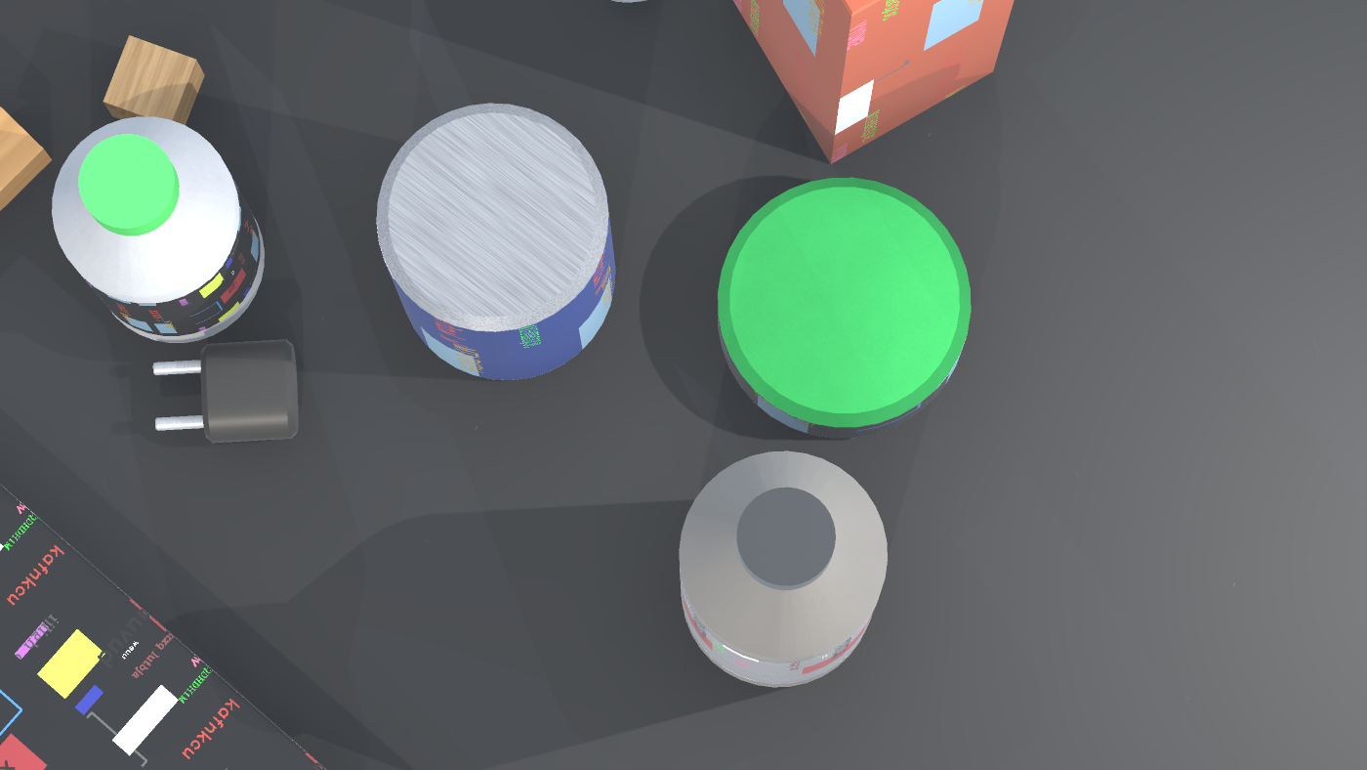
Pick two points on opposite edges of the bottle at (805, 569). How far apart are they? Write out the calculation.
Physical size ≈ 6.4 cm
Edges: (680, 569), (886, 569)
Apparent size = 886 - 680 = 206 px
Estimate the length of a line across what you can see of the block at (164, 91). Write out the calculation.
Physical size ≈ 2.9 cm
Edges: (114, 72), (193, 103)
Apparent size = √((193 - 114)² + (103 - 72)²) = 85 px
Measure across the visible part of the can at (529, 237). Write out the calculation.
Physical size ≈ 7.3 cm
Edges: (383, 256), (611, 227)
Apparent size = √((611 - 383)² + (256 - 227)²) = 230 px
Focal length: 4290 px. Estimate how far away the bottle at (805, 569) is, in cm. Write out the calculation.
Depth = focal length · physical size / apparent size = 4290 · 6.4 / 206 = 133.3 cm
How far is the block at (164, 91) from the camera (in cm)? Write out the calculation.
Depth = focal length · physical size / apparent size = 4290 · 2.9 / 85 = 146.4 cm
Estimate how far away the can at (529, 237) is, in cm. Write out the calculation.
Depth = focal length · physical size / apparent size = 4290 · 7.3 / 230 = 136.2 cm
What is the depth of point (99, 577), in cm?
143.3
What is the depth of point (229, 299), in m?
1.44
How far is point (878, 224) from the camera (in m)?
1.44
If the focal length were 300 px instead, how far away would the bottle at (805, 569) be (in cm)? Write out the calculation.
Depth = focal length · physical size / apparent size = 300 · 6.4 / 206 = 9.3 cm
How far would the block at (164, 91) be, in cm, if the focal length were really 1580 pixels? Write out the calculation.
Depth = focal length · physical size / apparent size = 1580 · 2.9 / 85 = 53.9 cm
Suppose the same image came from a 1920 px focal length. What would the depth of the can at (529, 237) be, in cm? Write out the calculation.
Depth = focal length · physical size / apparent size = 1920 · 7.3 / 230 = 60.9 cm
